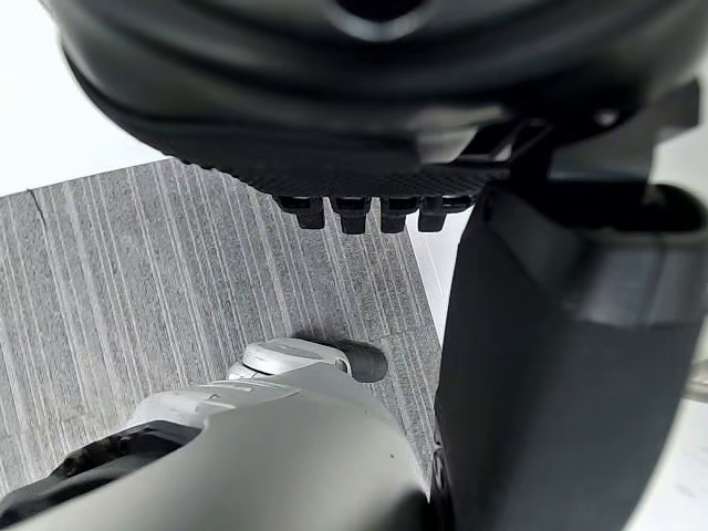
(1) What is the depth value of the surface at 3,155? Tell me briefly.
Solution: 50.2 cm, roughly.
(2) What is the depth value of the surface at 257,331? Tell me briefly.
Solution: 62.1 cm, roughly.
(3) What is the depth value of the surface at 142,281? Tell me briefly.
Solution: 60.0 cm, roughly.
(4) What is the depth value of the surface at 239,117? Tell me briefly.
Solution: 4.9 cm, roughly.
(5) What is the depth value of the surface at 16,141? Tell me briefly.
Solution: 48.0 cm, roughly.
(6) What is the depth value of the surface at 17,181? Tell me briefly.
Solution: 57.1 cm, roughly.
